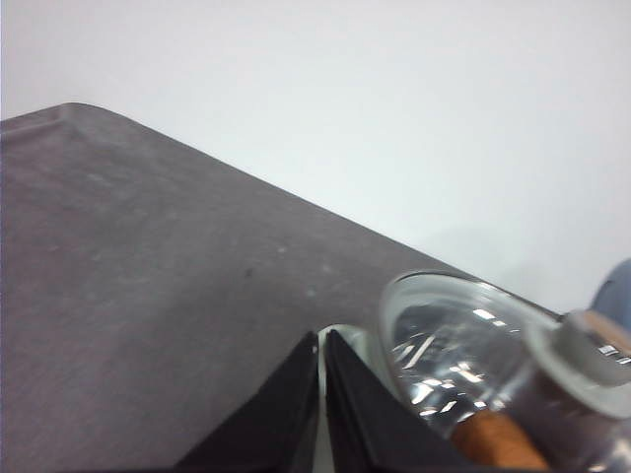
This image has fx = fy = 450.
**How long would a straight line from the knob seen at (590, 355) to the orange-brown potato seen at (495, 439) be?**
About 86 millimeters.

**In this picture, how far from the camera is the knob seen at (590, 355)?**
Depth: 253 millimeters.

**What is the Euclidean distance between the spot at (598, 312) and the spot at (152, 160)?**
636 millimeters

